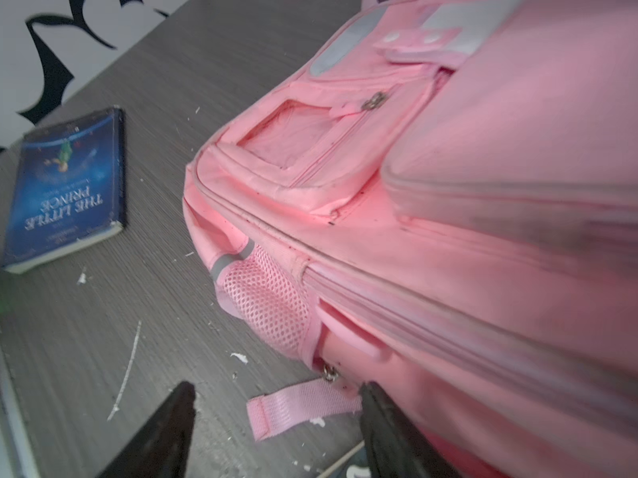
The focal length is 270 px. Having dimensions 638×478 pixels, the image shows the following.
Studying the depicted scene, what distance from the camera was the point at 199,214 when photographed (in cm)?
19.9

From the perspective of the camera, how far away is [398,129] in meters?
0.16

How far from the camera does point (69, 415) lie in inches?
8.22

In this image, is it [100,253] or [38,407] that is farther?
[100,253]

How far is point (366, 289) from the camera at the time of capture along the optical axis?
11.1cm

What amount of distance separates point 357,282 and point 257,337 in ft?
0.48

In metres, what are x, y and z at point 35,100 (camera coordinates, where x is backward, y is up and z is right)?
(-0.413, 0.234, -0.508)

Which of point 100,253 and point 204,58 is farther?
point 204,58

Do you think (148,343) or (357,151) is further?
(148,343)

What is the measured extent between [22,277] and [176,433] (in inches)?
14.71

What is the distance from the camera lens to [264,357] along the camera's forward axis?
219 mm

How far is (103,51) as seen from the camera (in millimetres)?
459

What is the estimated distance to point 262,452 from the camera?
0.19 metres

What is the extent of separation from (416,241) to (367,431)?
2.73 inches

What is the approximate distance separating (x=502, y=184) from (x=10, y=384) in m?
0.41

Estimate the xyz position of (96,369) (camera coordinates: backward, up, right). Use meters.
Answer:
(-0.223, -0.114, -0.208)

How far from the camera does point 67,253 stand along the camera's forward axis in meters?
0.28
